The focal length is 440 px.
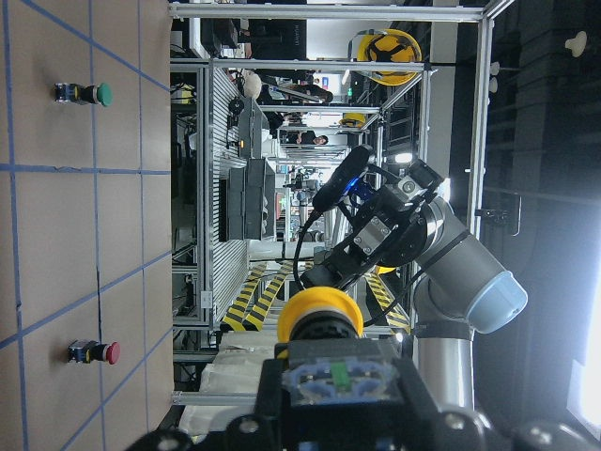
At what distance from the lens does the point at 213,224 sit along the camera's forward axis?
1961 millimetres

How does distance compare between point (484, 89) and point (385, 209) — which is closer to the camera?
point (385, 209)

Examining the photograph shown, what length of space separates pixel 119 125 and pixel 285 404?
0.96 m

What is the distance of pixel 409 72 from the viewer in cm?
207.1

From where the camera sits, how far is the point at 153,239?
3.899 feet

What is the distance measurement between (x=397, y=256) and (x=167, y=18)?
116.3 centimetres

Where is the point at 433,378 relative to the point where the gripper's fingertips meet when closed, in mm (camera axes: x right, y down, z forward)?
(162, 145, 423)

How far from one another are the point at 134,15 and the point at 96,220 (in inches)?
19.97

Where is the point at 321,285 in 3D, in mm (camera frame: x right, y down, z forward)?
(15, 47, 350)

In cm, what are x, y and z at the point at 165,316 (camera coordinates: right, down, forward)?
(-41.3, 26.7, 130.9)

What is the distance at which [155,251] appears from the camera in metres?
1.20

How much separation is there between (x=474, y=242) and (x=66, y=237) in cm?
65.6

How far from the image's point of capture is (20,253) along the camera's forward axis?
24.78 inches

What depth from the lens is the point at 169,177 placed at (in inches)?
51.44

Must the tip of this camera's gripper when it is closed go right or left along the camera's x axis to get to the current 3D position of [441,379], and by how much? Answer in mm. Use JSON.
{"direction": "right", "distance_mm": 172}

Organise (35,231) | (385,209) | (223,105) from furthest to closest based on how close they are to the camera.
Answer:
(223,105) → (35,231) → (385,209)

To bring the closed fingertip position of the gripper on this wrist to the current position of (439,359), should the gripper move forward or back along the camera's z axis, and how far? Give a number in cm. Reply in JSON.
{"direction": "forward", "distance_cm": 42.7}

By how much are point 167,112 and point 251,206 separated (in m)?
0.96

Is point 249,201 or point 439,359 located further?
point 249,201

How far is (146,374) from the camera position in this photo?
115.4 centimetres

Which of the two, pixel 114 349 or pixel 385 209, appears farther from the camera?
pixel 114 349

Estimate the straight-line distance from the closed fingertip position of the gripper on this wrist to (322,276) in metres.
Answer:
0.20

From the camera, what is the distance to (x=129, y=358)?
3.401 ft

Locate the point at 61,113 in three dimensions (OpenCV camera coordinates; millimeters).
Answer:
(-403, -190, 725)

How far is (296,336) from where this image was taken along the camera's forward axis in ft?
0.56

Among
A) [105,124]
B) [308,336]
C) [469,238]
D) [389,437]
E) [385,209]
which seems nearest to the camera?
[389,437]

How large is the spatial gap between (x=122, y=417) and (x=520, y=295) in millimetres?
913
